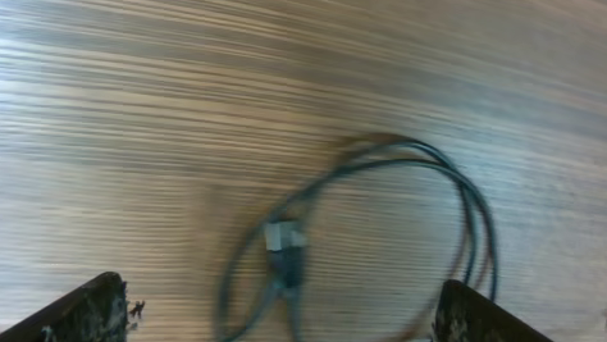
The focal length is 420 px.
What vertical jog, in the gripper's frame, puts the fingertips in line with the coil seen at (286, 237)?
Down 4.2 centimeters

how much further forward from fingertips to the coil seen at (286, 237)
About 7.6 centimeters

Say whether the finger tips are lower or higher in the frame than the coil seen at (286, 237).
Lower

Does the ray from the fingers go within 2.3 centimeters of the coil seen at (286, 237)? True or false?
False

